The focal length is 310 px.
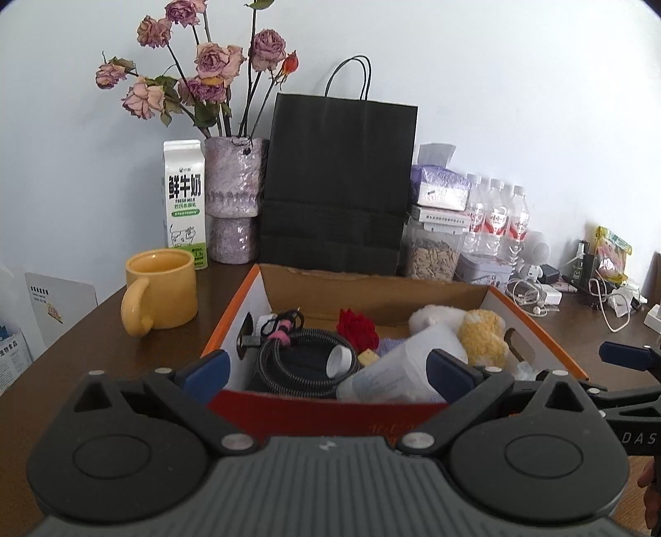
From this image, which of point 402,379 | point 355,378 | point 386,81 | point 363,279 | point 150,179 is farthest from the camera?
point 150,179

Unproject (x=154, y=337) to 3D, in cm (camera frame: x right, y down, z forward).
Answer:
(-20.8, 7.4, 32.3)

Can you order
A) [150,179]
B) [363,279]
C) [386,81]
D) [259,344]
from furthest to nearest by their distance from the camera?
[150,179] > [386,81] > [363,279] > [259,344]

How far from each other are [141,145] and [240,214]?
0.355 m

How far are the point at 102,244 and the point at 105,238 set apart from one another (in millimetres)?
21

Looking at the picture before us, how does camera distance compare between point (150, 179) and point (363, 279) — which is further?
point (150, 179)

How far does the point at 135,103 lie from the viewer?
1.146 ft

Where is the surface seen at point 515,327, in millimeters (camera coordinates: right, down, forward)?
(227, 63, 320)

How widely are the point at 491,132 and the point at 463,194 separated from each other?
0.226 m

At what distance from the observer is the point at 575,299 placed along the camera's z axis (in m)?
0.575

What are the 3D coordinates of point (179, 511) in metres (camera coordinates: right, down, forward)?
(-0.025, 0.040, 0.036)

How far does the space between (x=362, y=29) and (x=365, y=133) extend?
27.3 cm

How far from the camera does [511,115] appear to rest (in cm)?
54.5

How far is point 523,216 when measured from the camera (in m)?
0.583

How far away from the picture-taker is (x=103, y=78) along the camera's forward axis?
35.8 centimetres

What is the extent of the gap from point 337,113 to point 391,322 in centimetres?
35.9

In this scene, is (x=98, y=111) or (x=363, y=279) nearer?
(x=363, y=279)

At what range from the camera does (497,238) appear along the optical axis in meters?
0.597

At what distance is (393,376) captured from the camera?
182 mm

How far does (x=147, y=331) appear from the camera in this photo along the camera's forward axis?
12.37 inches

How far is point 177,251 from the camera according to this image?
15.18 inches

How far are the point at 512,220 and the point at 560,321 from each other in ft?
0.821

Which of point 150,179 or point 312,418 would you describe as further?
point 150,179
